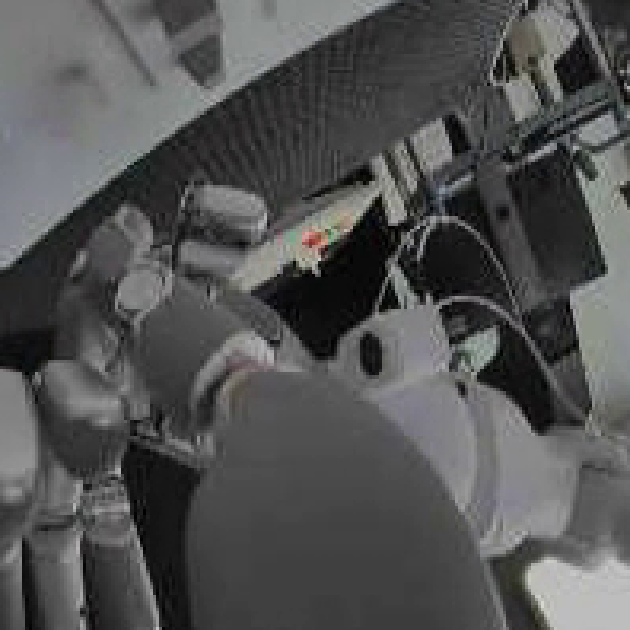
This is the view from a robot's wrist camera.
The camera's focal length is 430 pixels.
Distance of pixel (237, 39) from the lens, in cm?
about 21.2 cm
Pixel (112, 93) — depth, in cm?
about 18.4 cm
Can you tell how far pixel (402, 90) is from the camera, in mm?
about 448 mm
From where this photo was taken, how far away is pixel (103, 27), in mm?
about 144 mm
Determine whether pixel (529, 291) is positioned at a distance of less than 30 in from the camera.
nope
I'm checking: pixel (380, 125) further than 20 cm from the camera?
yep
